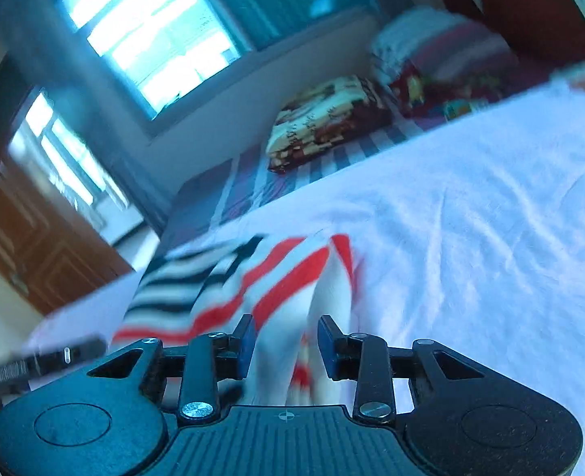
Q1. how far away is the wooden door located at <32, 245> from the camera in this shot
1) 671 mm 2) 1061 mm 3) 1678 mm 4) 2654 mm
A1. 3

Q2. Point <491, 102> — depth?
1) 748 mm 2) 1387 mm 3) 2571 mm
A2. 1

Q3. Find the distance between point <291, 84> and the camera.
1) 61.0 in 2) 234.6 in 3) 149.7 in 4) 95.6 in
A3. 1

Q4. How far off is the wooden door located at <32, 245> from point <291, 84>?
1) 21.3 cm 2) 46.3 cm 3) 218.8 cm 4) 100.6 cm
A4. 3

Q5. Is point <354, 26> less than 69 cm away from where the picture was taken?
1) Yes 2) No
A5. 2

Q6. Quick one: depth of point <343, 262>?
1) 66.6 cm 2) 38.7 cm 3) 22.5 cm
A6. 3

